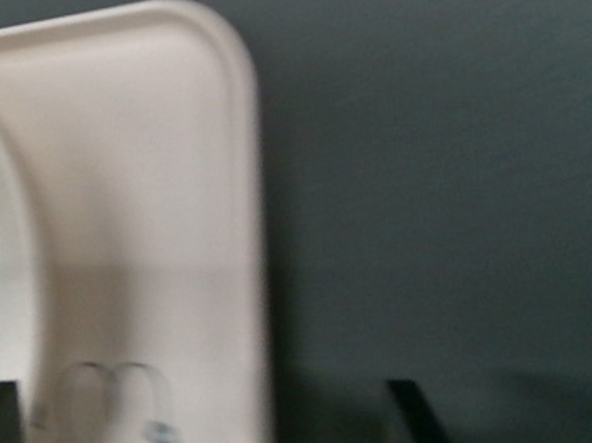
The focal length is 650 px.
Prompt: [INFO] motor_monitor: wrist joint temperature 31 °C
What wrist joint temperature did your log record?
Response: The log recorded a wrist joint temperature of 31 °C.

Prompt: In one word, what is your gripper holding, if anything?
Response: Nothing

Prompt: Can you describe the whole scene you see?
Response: A pale, cream-coloured tray with a rounded corner lies on a plain dark grey surface, and a curved pale shape is partly in view at the left. Near the bottom of the tray there are thin dark looping lines. The image is blurry, and dark shapes poke in at the bottom.

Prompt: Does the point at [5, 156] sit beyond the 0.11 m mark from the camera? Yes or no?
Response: Yes.

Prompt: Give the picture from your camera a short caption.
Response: Pale tray on a dark surface

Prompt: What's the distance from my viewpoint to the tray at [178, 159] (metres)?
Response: 0.206 m.

